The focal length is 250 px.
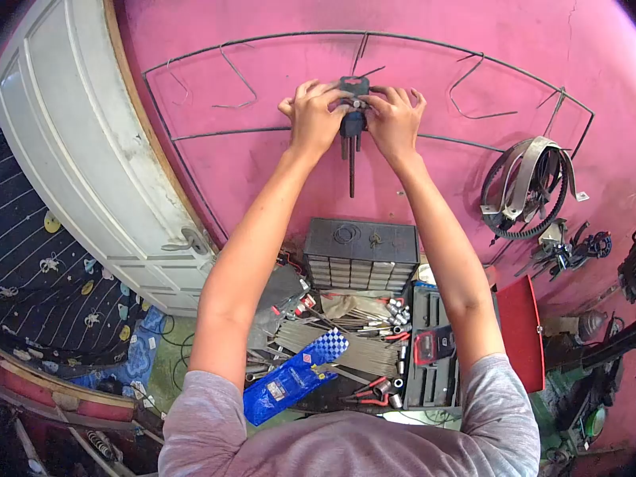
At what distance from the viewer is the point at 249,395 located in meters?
0.545

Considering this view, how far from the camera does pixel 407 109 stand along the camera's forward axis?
324 mm

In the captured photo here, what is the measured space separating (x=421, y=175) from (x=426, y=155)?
0.218m

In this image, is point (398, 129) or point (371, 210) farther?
point (371, 210)

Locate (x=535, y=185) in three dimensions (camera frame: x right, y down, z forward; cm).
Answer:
(44.7, -11.0, 34.8)

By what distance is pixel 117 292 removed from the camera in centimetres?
121.4

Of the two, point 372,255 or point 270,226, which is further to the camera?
point 372,255

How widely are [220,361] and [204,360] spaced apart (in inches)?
0.76

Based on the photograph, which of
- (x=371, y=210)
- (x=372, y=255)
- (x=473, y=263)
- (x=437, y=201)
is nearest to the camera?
(x=473, y=263)

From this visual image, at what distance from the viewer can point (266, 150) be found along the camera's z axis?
557 mm

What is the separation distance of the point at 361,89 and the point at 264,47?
200mm

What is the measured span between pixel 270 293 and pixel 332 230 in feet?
0.860

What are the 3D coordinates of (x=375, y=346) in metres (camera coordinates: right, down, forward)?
(0.163, 0.309, 0.640)

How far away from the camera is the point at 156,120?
444mm

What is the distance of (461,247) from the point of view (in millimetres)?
302

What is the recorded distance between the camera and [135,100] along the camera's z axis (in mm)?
359

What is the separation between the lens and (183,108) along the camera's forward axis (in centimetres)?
46.0

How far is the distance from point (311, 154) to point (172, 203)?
49.4cm

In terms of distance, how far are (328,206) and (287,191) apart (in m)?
0.366

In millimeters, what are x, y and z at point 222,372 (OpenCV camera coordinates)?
(-101, 142, 218)

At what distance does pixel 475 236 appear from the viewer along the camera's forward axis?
686 millimetres

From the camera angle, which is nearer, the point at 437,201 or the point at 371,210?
the point at 437,201

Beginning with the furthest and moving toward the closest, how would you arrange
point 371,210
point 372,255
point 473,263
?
point 371,210
point 372,255
point 473,263
